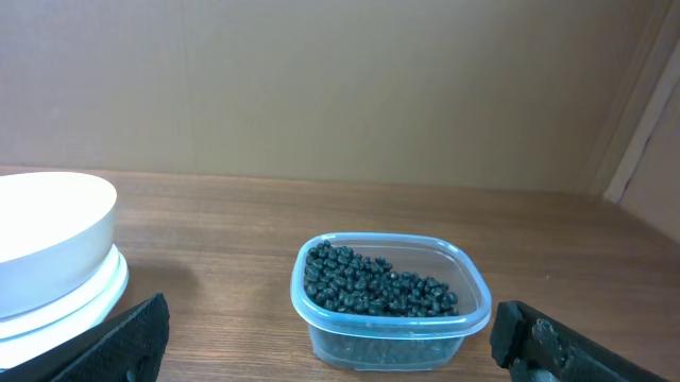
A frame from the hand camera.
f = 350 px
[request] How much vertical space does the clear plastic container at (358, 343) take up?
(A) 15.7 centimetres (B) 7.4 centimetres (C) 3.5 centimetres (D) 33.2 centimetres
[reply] B
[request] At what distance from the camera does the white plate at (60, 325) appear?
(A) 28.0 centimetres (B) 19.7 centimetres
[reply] A
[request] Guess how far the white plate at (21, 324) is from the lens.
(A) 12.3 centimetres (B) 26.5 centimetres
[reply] B
